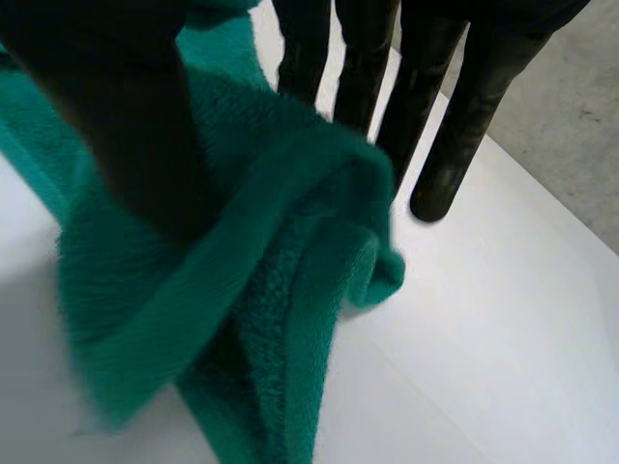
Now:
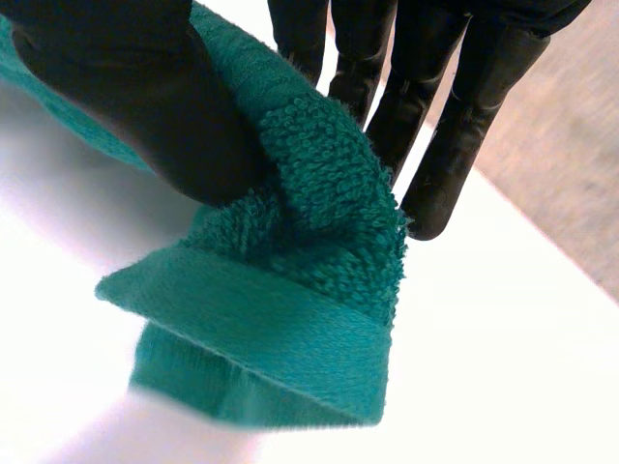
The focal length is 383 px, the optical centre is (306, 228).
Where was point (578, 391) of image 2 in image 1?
[609, 336]
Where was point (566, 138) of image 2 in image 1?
[559, 59]
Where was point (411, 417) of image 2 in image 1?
[441, 385]
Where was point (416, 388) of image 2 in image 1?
[441, 344]
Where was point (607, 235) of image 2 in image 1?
[601, 169]
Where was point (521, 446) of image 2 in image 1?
[573, 409]
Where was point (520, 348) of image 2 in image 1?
[546, 289]
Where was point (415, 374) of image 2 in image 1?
[438, 326]
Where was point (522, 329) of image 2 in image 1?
[542, 268]
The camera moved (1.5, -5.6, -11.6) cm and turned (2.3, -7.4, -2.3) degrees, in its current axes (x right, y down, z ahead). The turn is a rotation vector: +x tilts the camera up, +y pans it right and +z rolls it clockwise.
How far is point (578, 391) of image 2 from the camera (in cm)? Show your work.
In image 1: (609, 336)
Lens distortion: small
With the camera's turn undone = (609, 336) rotated by (-2.3, 7.4, 2.3) degrees = (699, 382)
Shift in x = 699 - 578 = 121 px
Pixels from centre = 699 - 306 = 393 px
Depth = (focal length * move right - pixels from centre * move ahead) / shift = (383 * 1.5 - 393 * (-11.6)) / 121 = (574.5 - (-4558.8)) / 121 = 5133.3 / 121 = 42.4 cm
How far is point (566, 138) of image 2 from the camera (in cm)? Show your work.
In image 1: (559, 59)
Lens distortion: small
With the camera's turn undone = (559, 59) rotated by (-2.3, 7.4, 2.3) degrees = (639, 73)
Shift in x = 639 - 566 = 73 px
Pixels from centre = 639 - 306 = 333 px
Depth = (focal length * move right - pixels from centre * move ahead) / shift = (383 * 1.5 - 333 * (-11.6)) / 73 = (574.5 - (-3862.8)) / 73 = 4437.3 / 73 = 60.8 cm
